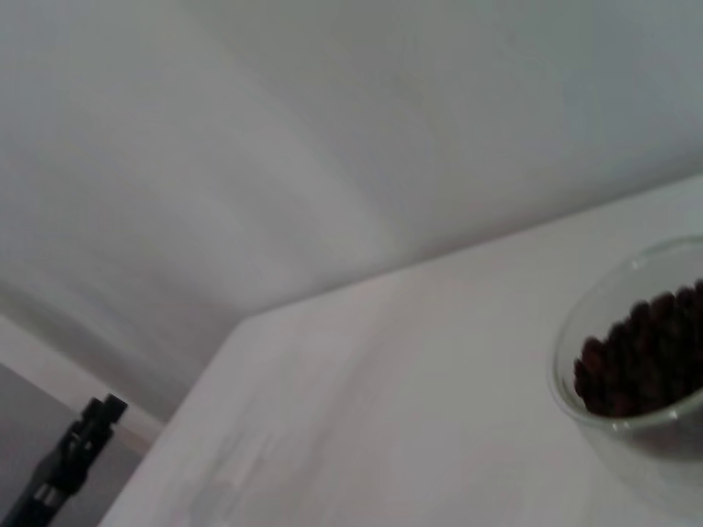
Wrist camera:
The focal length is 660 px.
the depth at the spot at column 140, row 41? 559 millimetres
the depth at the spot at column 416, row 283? 562 millimetres
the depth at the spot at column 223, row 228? 743 millimetres
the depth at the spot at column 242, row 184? 659 millimetres
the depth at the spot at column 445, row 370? 441 millimetres
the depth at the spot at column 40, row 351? 1549 millimetres
